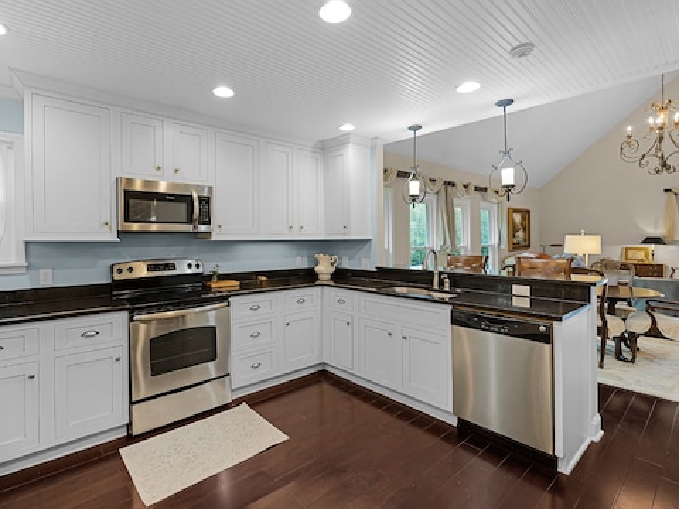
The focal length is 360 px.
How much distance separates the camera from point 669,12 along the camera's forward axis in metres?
2.02

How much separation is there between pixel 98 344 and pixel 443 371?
246 cm

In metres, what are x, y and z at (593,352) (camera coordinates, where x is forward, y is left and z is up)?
(2.72, -1.71, -0.67)

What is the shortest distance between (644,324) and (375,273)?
8.89ft

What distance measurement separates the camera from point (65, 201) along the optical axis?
2403 mm

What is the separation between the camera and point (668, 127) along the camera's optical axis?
774 cm

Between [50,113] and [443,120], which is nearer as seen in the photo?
[50,113]

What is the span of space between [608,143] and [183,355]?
9.90 meters

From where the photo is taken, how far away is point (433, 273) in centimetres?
357

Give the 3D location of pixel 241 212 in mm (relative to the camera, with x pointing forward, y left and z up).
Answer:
(3454, 986, 416)

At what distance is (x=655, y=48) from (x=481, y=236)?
5807 millimetres

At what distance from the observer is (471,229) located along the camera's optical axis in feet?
24.9

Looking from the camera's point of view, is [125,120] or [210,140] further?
[210,140]

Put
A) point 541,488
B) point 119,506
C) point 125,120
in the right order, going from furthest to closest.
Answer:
1. point 125,120
2. point 541,488
3. point 119,506

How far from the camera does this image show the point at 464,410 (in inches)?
107

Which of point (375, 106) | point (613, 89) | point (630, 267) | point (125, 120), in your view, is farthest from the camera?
point (613, 89)

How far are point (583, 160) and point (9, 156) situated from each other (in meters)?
10.6

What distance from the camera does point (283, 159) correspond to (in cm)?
381

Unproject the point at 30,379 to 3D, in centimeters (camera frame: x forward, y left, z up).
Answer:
(199, 186, -75)

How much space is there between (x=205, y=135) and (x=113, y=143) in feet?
2.64

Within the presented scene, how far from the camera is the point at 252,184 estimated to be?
3.53 metres

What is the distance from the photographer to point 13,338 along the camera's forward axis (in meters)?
1.92

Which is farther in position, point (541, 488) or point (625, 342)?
point (625, 342)
